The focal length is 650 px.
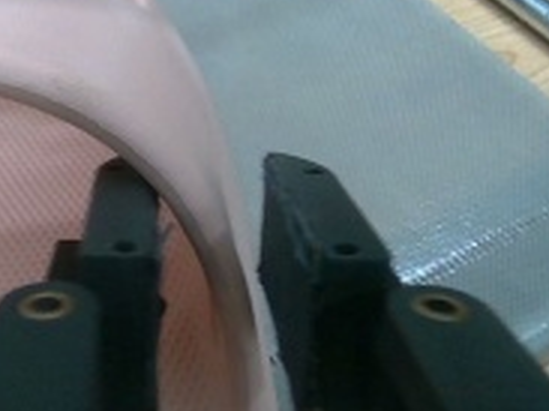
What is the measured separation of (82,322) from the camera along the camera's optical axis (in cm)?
6.9

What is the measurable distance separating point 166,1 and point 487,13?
11.3cm

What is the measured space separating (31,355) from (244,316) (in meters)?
0.042

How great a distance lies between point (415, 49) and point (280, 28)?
0.147ft

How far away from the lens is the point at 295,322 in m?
0.090

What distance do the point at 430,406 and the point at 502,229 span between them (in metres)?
0.128

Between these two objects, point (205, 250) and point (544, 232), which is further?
point (544, 232)

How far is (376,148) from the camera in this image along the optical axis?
0.648 ft

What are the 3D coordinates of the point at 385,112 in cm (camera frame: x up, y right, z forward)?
(2.8, 3.3, 20.7)

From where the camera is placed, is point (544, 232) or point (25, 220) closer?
point (25, 220)

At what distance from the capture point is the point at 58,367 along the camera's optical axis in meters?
0.062

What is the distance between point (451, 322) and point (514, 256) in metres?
0.110

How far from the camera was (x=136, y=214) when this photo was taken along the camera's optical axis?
0.089 meters

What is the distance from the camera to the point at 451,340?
7.4cm

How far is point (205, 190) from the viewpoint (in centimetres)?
9.7

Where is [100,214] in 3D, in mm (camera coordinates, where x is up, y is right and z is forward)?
(-1, -24, 87)

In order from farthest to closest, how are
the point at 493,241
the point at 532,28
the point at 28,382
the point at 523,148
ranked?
the point at 532,28 → the point at 523,148 → the point at 493,241 → the point at 28,382

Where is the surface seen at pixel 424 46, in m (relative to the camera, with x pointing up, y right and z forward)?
(0.053, 0.048, 0.228)

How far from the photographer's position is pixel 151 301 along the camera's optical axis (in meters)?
0.080

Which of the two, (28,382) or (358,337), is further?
(358,337)

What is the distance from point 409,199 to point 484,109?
0.151ft

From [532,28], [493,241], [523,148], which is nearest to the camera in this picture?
[493,241]

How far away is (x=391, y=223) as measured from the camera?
0.595 ft
